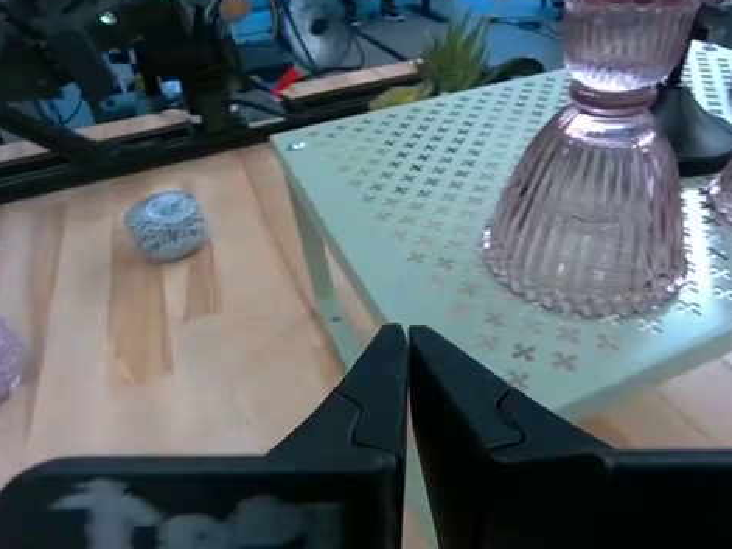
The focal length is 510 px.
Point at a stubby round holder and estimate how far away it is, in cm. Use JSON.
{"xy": [163, 220], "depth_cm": 41.5}
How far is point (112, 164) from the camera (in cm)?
56.9
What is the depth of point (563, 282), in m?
0.15
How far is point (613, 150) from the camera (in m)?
0.14
